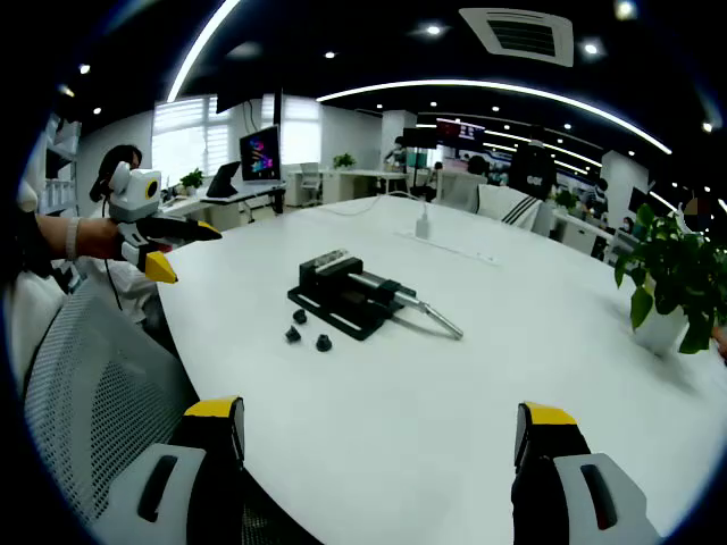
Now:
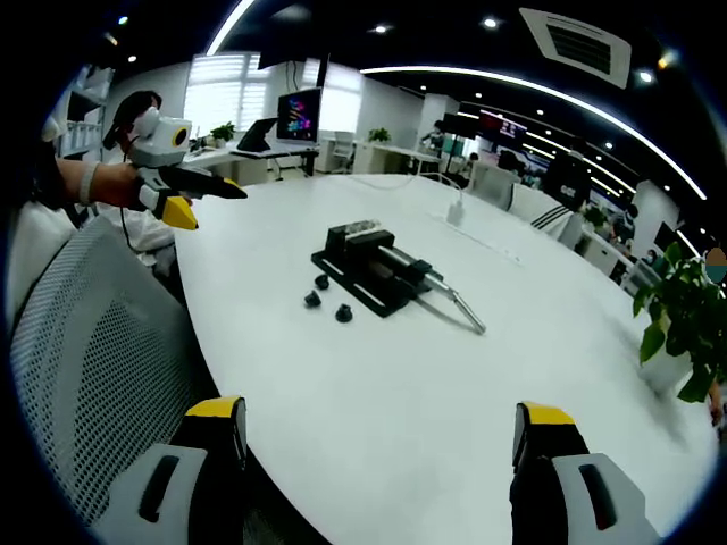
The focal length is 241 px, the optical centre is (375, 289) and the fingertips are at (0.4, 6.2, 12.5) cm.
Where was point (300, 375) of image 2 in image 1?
[289, 405]
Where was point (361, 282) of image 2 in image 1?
[336, 310]
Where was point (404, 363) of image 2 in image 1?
[387, 381]
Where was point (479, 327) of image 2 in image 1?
[457, 333]
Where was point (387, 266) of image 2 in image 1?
[359, 291]
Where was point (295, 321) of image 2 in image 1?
[280, 357]
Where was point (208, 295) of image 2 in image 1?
[197, 343]
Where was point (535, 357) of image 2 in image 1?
[520, 351]
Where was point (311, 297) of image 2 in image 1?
[291, 332]
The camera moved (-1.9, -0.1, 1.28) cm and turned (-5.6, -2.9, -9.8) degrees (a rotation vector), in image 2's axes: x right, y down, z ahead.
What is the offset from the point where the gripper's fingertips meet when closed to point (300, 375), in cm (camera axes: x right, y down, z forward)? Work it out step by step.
Match in image 1: (289, 405)
Lens distortion: too large to triangulate
Depth by eye ~ 19.2 cm
Right of the camera ~ -6.5 cm
Down from the camera ~ 7.4 cm
From the fingertips = (right, down, depth) - fingertips = (-6.5, 7.4, 19.2) - (0.4, 6.2, 12.5) = (-6.9, 1.2, 6.7) cm
If I closed now, would that point be between the fingertips? no
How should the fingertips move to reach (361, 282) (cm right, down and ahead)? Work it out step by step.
Match in image 1: (336, 310)
Lens distortion: small
Without the rotation = (336, 310) rotated by (5.6, 2.9, 9.8) degrees = (347, 281)
Parallax in x = 347 - 361 = -14 px
Pixels from centre = 347 - 375 = -28 px
Depth = (focal length * move right - pixels from centre * move ahead) / parallax = (241 * (-1.9) - (-28) * 1.28) / (-14) = (-457.9 - (-35.84)) / (-14) = -422.06 / (-14) = 30.1 cm
Right of the camera = (x - centre x) * depth / focal length = (361 - 375) * 30.1 / 241 = -1.7 cm
Down from the camera = (y - centre y) * depth / focal length = (282 - 289) * 30.1 / 241 = -0.9 cm
From the fingertips = (right, down, depth) - fingertips = (-1.7, -0.9, 30.1) - (0.4, 6.2, 12.5) = (-2.1, -7.1, 17.6) cm
If I closed now, would that point be between the fingertips? no
